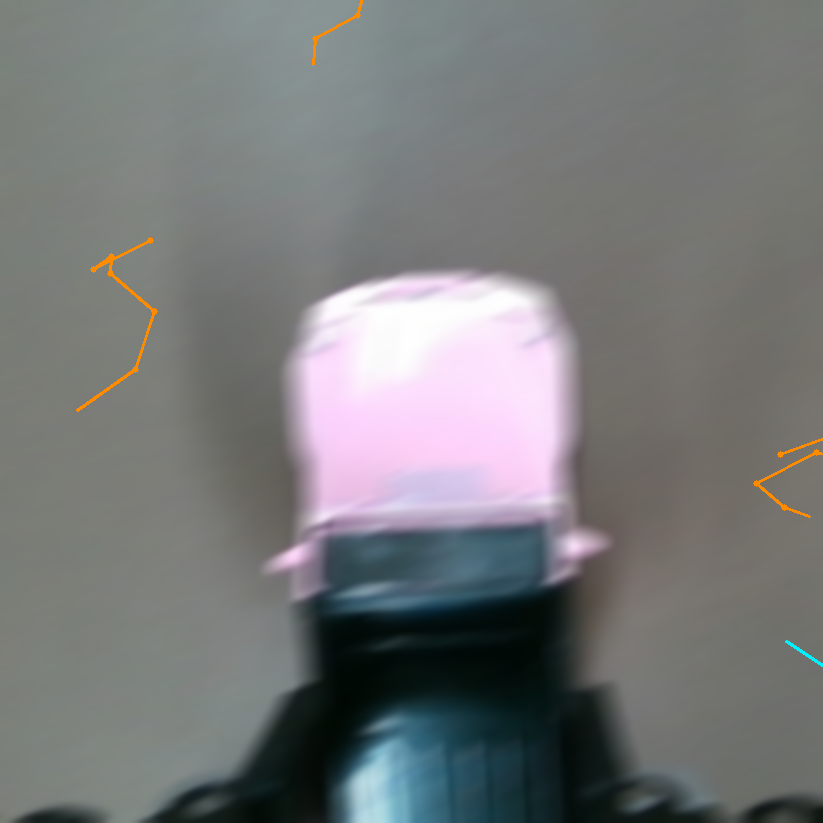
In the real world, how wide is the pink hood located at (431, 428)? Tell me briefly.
Around 5.1 cm, I'd say.
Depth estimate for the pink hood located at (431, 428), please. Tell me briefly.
It's 15.0 cm away.
